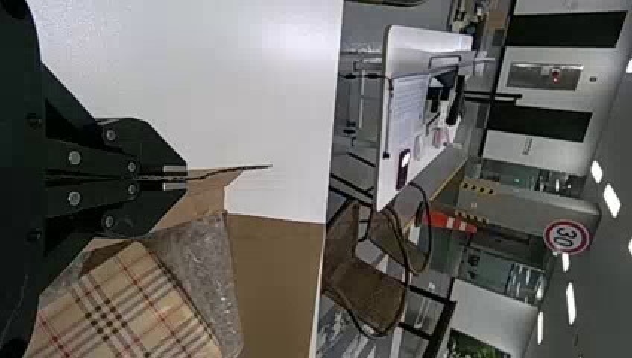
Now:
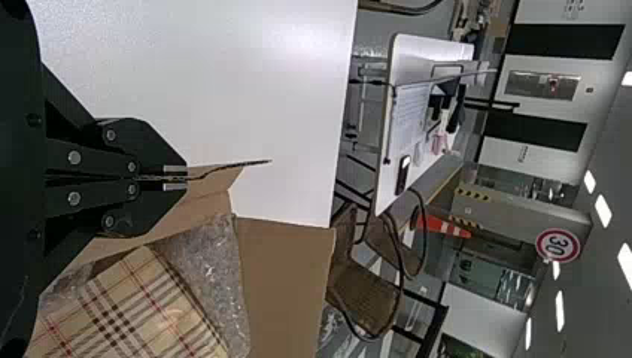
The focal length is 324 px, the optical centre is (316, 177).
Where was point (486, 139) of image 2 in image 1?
[490, 133]
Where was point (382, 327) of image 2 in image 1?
[389, 324]
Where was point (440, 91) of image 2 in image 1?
[438, 83]
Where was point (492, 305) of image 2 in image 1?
[502, 299]
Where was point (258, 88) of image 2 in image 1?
[241, 79]
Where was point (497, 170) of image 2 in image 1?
[502, 164]
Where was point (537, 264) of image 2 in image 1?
[546, 257]
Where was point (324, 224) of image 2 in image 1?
[319, 220]
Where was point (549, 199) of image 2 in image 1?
[556, 190]
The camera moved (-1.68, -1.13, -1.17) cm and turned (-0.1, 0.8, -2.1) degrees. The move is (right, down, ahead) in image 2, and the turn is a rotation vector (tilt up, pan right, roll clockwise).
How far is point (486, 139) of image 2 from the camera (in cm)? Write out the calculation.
In image 1: (490, 133)
Lens distortion: small
Without the rotation = (490, 133) rotated by (0.1, -0.8, 2.1) degrees = (486, 139)
Shift in x = 486 - 486 = 0 px, too small to triangulate
Estimated depth ≈ 898.1 cm
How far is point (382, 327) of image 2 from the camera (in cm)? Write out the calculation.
In image 1: (389, 324)
Lens distortion: small
Without the rotation = (389, 324) rotated by (0.1, -0.8, 2.1) degrees = (379, 325)
Shift in x = 379 - 382 = -3 px, too small to triangulate
Estimated depth ≈ 159.9 cm
